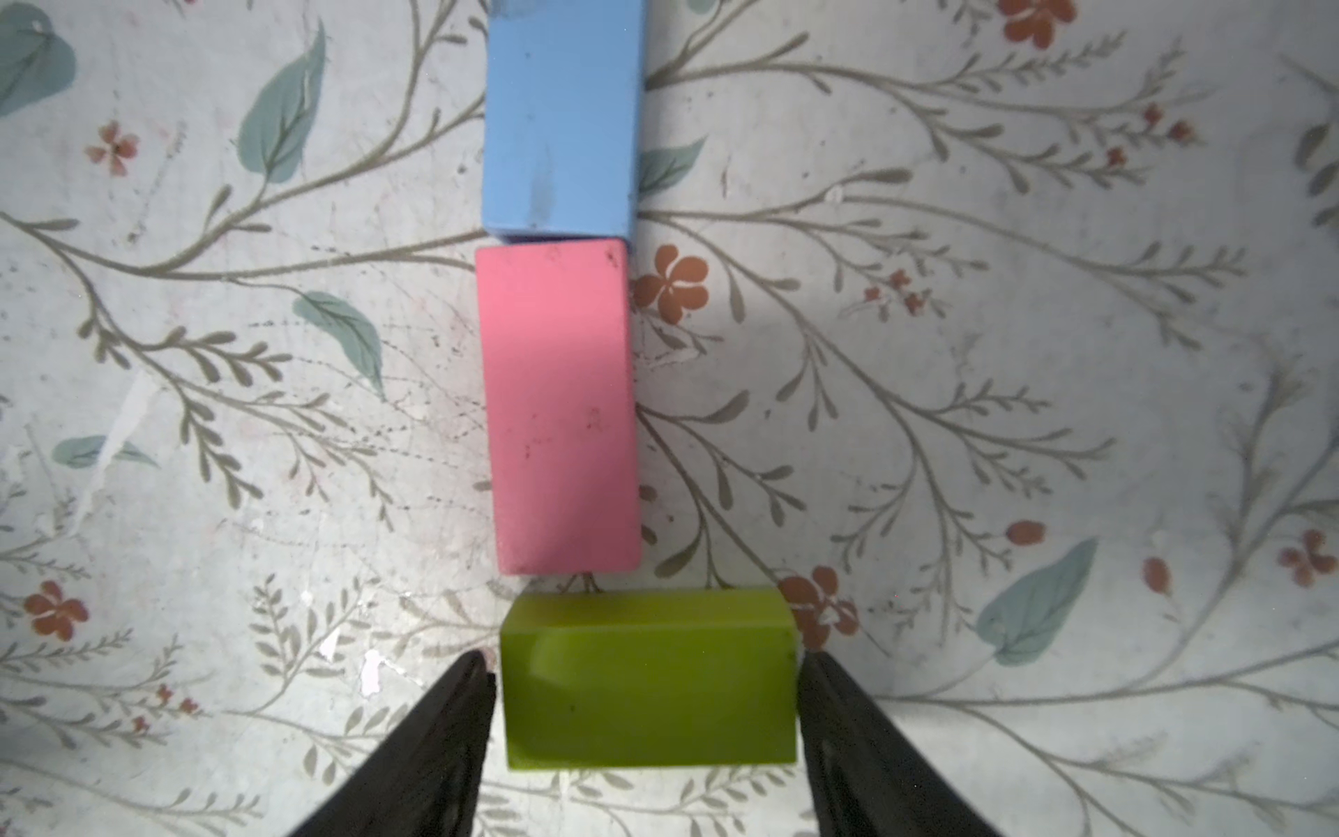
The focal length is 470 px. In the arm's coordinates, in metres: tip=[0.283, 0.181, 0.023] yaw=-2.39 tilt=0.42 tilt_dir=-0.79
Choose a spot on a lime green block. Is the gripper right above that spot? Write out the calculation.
Lime green block: pixel (648, 681)
Going straight down, the gripper lands at: (652, 678)
Offset right in the image ~ -0.001 m
Offset up in the image ~ 0.001 m
Image right, in the arm's axes = (cos(yaw), sin(yaw)) = (cos(-2.39), sin(-2.39)) = (-0.731, -0.683)
Image up, in the arm's axes = (-sin(yaw), cos(yaw)) = (0.683, -0.731)
Move = offset right * image right + offset up * image up = -0.001 * (-0.731, -0.683) + 0.001 * (0.683, -0.731) = (0.001, 0.000) m
Target = tip + move = (0.283, 0.181) + (0.001, 0.000) = (0.284, 0.181) m
Length of the move = sqrt(0.001**2 + 0.000**2) = 0.001 m
Lined up (within 0.02 m)? 0.001 < 0.02, so yes
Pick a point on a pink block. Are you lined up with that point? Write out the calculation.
Pink block: pixel (557, 406)
Going straight down, the gripper lands at: (652, 678)
Offset right in the image ~ -0.019 m
Offset up in the image ~ 0.051 m
Image right, in the arm's axes = (cos(yaw), sin(yaw)) = (cos(-2.39), sin(-2.39)) = (-0.731, -0.683)
Image up, in the arm's axes = (-sin(yaw), cos(yaw)) = (0.683, -0.731)
Move = offset right * image right + offset up * image up = -0.019 * (-0.731, -0.683) + 0.051 * (0.683, -0.731) = (0.049, -0.024) m
Target = tip + move = (0.283, 0.181) + (0.049, -0.024) = (0.332, 0.157) m
Length of the move = sqrt(0.049**2 + (-0.024)**2) = 0.055 m
Lined up (within 0.02 m)? 0.055 >= 0.02, so no
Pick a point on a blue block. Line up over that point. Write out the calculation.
Blue block: pixel (561, 116)
Going straight down, the gripper lands at: (652, 678)
Offset right in the image ~ -0.018 m
Offset up in the image ~ 0.101 m
Image right, in the arm's axes = (cos(yaw), sin(yaw)) = (cos(-2.39), sin(-2.39)) = (-0.731, -0.683)
Image up, in the arm's axes = (-sin(yaw), cos(yaw)) = (0.683, -0.731)
Move = offset right * image right + offset up * image up = -0.018 * (-0.731, -0.683) + 0.101 * (0.683, -0.731) = (0.082, -0.062) m
Target = tip + move = (0.283, 0.181) + (0.082, -0.062) = (0.365, 0.119) m
Length of the move = sqrt(0.082**2 + (-0.062)**2) = 0.103 m
Lined up to begin with (within 0.02 m)? 0.103 >= 0.02, so no
